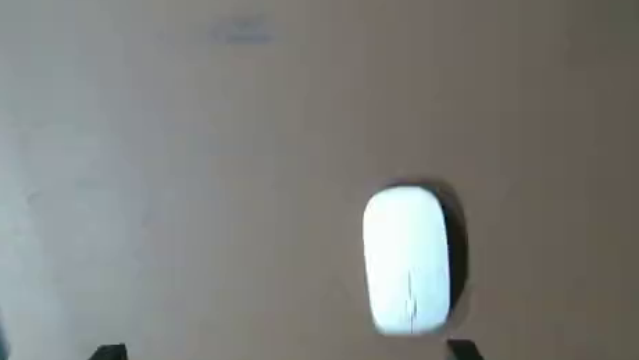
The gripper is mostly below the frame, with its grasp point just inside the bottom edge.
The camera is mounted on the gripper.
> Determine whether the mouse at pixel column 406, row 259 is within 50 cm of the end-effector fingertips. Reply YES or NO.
YES
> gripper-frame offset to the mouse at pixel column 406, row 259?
right by 6.8 cm, down by 4.3 cm and forward by 22.3 cm
